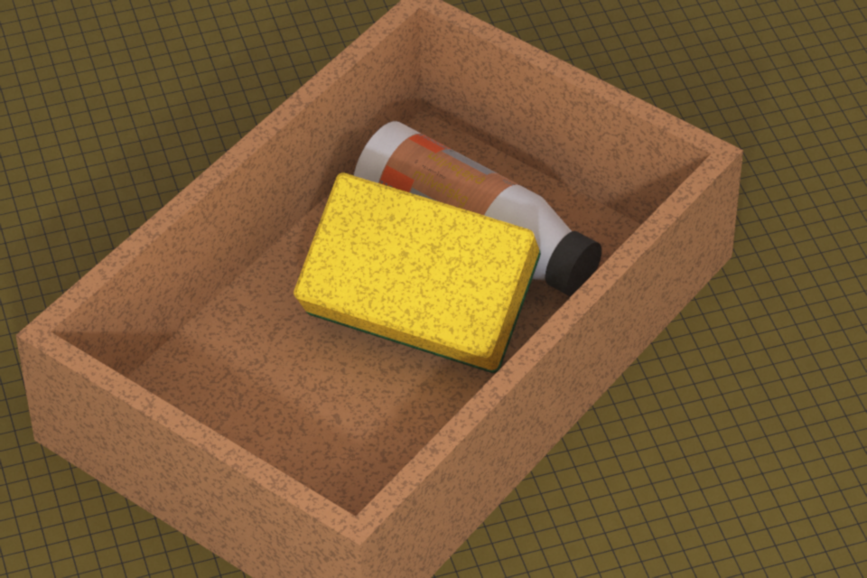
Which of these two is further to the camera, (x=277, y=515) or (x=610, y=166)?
(x=610, y=166)

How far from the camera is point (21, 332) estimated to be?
124.8 cm

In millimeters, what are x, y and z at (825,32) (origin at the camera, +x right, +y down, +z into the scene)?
(214, -140, 1494)

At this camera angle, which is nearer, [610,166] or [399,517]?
[399,517]

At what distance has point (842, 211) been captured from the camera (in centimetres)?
140.2

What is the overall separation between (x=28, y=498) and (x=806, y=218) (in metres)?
0.421

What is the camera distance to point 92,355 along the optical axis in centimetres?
128.9

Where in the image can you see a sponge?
(418, 272)

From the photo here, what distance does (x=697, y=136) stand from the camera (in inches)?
52.45

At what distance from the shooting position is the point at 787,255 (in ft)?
4.531

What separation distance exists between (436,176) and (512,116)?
0.230ft

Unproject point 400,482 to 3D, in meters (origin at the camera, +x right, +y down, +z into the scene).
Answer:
(-0.014, 0.084, 1.187)

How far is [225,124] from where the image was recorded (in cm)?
144.9

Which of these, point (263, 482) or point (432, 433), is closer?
point (263, 482)

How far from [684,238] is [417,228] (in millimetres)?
128

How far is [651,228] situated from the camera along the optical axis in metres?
1.291

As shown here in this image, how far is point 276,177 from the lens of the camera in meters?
1.356

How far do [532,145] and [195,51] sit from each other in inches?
8.04
